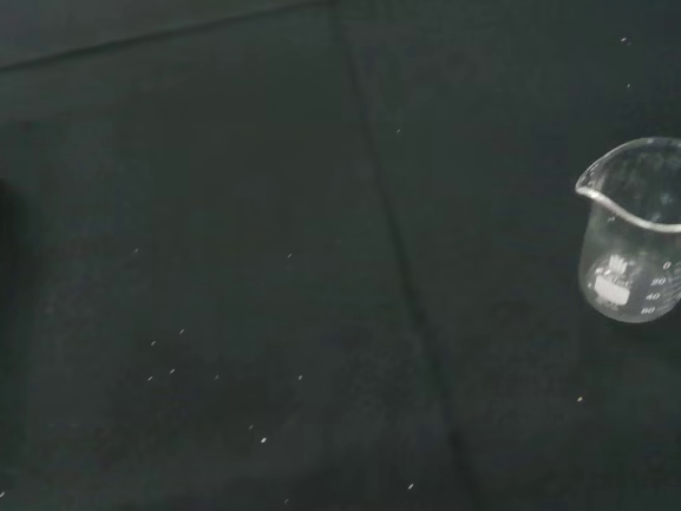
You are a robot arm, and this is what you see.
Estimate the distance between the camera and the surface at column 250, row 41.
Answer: 52.5 centimetres.
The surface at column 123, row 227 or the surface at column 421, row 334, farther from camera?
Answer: The surface at column 123, row 227.
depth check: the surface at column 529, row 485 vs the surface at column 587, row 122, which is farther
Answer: The surface at column 587, row 122.
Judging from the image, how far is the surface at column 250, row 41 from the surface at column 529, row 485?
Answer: 36.1 centimetres.
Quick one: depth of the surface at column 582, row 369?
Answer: 34.4 centimetres.
